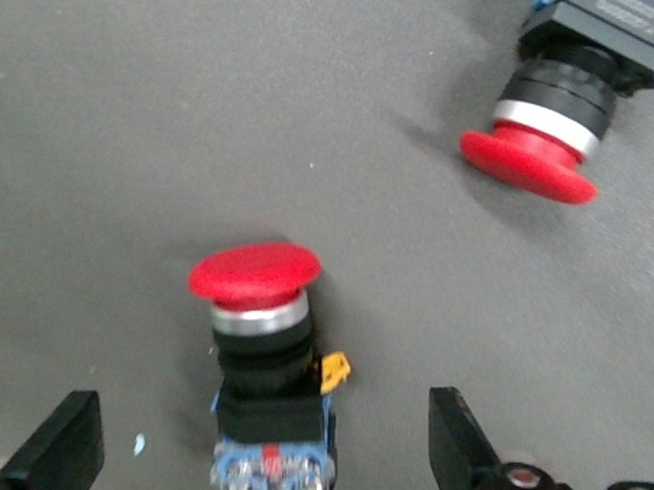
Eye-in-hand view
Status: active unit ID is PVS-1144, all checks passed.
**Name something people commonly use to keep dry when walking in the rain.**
An umbrella

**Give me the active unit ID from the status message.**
The active unit ID is PVS-1144.

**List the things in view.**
Two red push buttons, black gripper fingers, grey surface

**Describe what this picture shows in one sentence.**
Two red mushroom-head push buttons with black bodies lie on a plain grey surface, with the black gripper fingers visible at the bottom edge.

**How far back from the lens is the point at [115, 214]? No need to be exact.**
7 inches.

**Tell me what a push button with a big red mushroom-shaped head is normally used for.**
It is normally used to stop a machine quickly in an emergency.

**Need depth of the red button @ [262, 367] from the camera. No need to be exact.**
6 inches.

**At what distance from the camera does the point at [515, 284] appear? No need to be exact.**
7 inches.

